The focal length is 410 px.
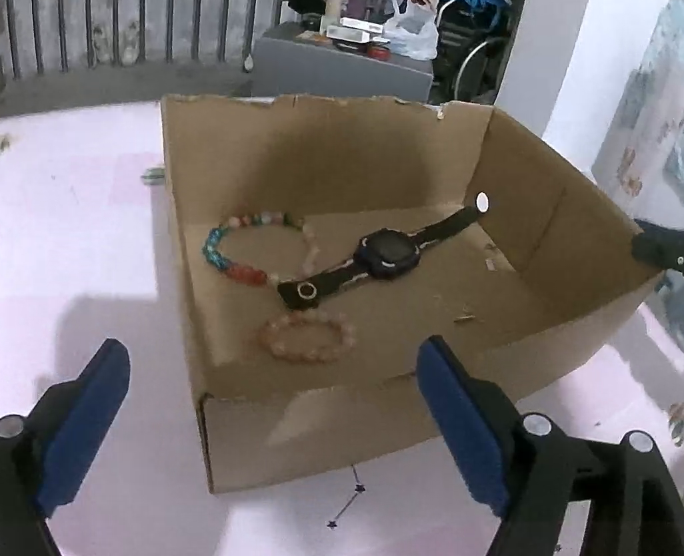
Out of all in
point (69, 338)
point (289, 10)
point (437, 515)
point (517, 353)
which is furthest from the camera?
point (289, 10)

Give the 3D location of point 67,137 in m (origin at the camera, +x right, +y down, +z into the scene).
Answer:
(-0.307, -0.156, 0.369)

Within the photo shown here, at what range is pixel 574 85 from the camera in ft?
3.727

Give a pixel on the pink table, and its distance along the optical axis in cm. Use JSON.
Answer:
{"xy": [39, 292], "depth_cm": 23.2}

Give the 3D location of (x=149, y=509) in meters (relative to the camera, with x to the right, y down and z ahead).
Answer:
(-0.089, 0.117, 0.163)

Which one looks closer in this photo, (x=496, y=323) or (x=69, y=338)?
(x=69, y=338)

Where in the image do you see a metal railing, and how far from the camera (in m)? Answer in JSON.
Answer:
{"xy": [139, 12], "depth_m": 1.555}

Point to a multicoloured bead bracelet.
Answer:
(246, 249)

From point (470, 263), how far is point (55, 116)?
510mm

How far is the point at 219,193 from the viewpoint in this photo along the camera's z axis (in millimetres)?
297

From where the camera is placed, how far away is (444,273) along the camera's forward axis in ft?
1.105

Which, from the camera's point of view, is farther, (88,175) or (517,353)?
(88,175)

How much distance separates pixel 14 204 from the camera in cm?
28.1

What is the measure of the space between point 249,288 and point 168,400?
0.103 m

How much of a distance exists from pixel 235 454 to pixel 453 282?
0.241 meters

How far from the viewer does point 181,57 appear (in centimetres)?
183.5

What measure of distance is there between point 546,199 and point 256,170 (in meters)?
0.236

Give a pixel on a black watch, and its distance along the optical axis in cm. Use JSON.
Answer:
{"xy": [386, 252], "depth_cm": 31.3}

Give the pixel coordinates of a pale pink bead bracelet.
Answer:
(306, 337)

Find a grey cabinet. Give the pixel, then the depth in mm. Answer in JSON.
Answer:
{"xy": [339, 69], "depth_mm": 1090}

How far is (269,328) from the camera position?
261mm

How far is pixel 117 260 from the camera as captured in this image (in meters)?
0.272

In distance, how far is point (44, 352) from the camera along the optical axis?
0.674 feet
